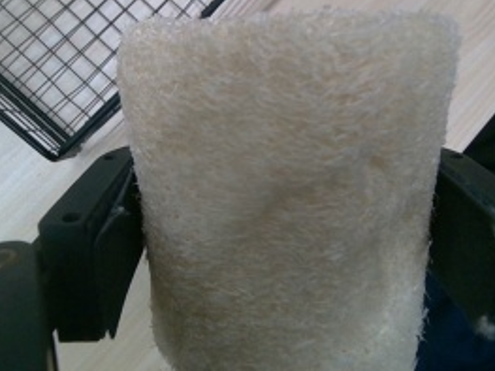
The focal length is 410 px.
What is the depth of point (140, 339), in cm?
26.7
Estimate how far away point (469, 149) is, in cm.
39.4
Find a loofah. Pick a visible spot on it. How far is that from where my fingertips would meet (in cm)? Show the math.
Where the fingertips would meet: at (274, 172), depth ≈ 11.4 cm
Loofah: at (285, 106), depth ≈ 6.3 cm
Forward = object depth - fingertip depth = 6.3 - 11.4 = -5.1 cm
Right of the fingertips ≈ -0.3 cm
Down from the fingertips ≈ -1.3 cm
Straight-line distance = sqrt(forward^2 + right^2 + down^2) = sqrt((-5.1)^2 + (-0.3)^2 + (-1.3)^2) = 5.3 cm
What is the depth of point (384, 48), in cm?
6.1
